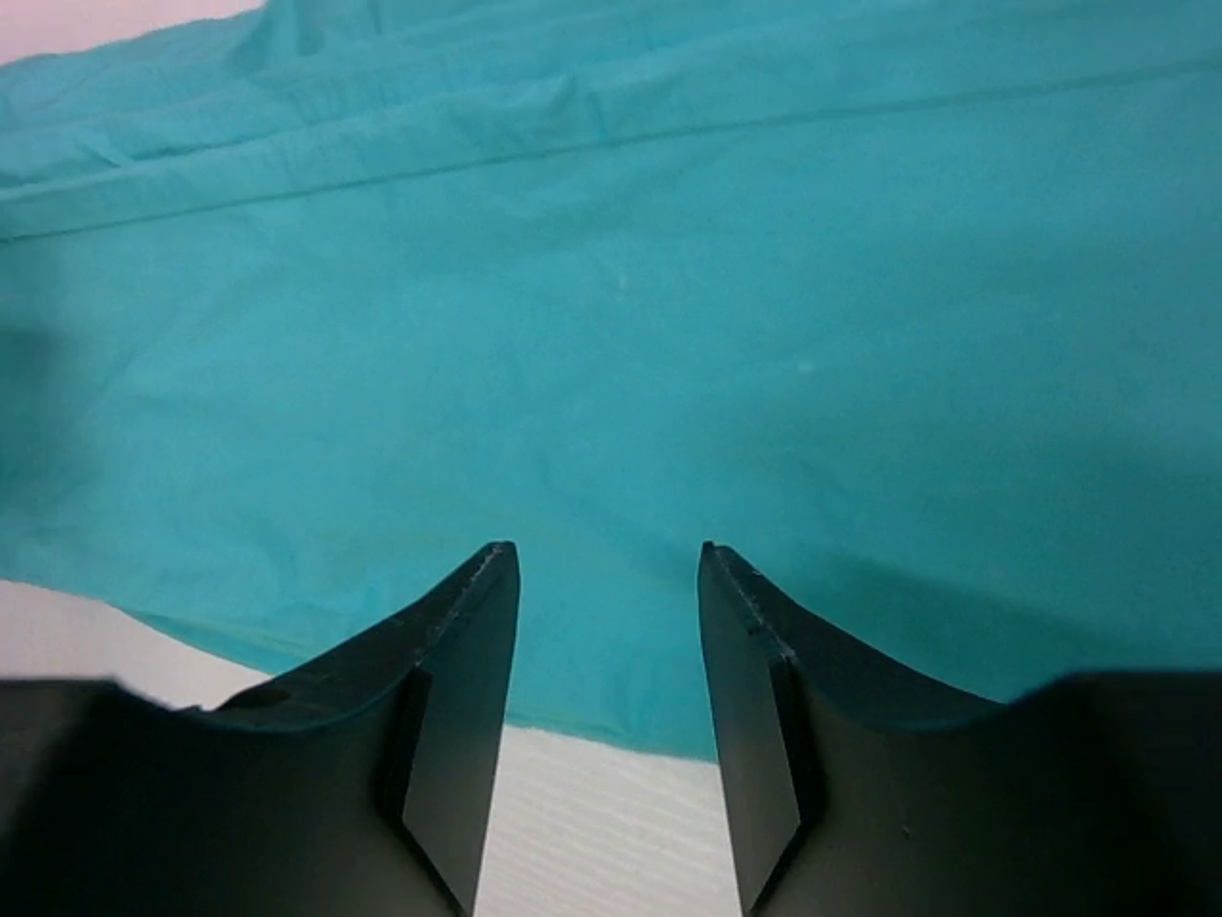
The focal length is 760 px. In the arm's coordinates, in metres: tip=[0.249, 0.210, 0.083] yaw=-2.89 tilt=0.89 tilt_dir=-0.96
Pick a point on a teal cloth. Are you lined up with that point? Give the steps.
Teal cloth: pixel (837, 287)
Where the gripper would land, going straight down: (712, 516)
Error right in the image ≈ 0.035 m
Error up in the image ≈ 0.062 m
Image right, in the arm's axes = (cos(yaw), sin(yaw)) = (cos(-2.89), sin(-2.89)) = (-0.969, -0.249)
Image up, in the arm's axes = (-sin(yaw), cos(yaw)) = (0.249, -0.969)
Move = error right × image right + error up × image up = 0.035 × (-0.969, -0.249) + 0.062 × (0.249, -0.969) = (-0.018, -0.069) m
New position = tip + move = (0.249, 0.210) + (-0.018, -0.069) = (0.231, 0.141) m
Length of the move = √((-0.018)² + (-0.069)²) = 0.071 m
Lined up (within 0.02 m)? 0.071 ≥ 0.02, so no
